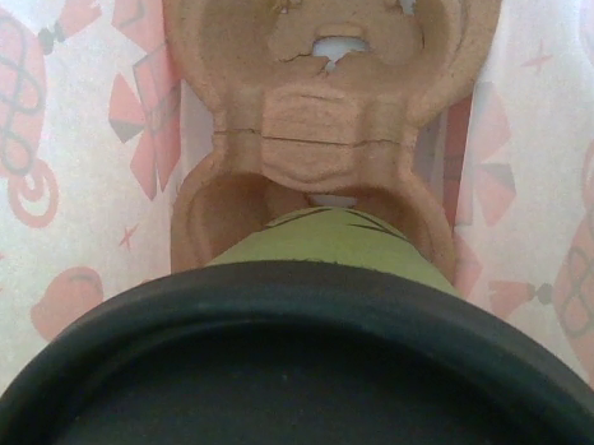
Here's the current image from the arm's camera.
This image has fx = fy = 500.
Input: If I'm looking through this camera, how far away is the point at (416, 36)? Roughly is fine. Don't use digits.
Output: Twenty centimetres.
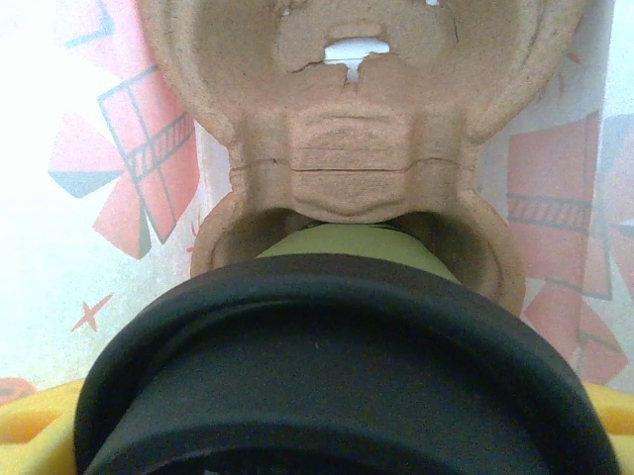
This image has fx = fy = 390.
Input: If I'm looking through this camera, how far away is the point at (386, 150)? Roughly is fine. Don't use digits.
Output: Eleven centimetres.
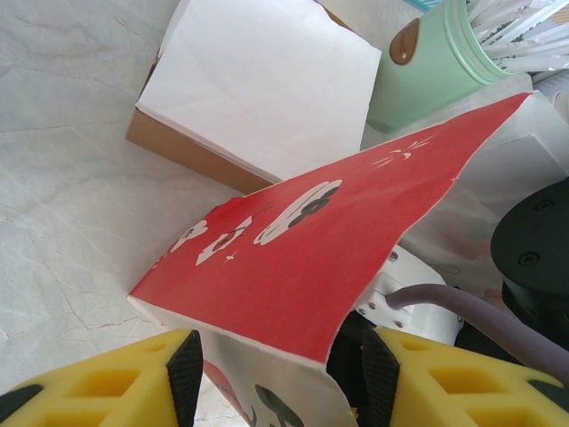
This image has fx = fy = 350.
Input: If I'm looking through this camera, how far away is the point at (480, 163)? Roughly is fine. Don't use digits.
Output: Fifteen centimetres.
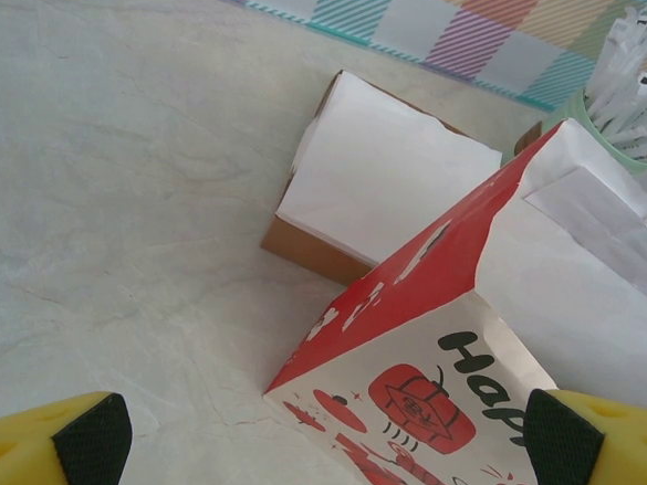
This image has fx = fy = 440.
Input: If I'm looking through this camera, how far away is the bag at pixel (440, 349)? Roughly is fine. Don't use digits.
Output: Fifteen centimetres.
